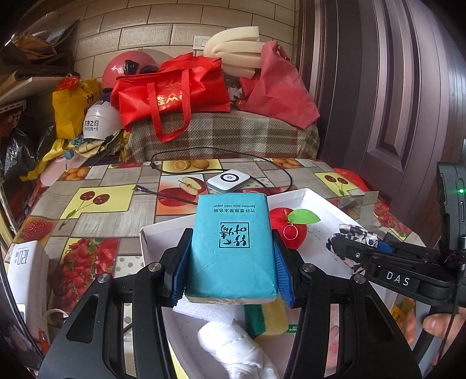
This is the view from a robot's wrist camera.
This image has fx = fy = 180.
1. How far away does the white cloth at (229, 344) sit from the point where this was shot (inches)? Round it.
4
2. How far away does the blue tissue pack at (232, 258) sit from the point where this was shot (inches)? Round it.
4
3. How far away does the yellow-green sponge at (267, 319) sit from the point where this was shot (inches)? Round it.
5
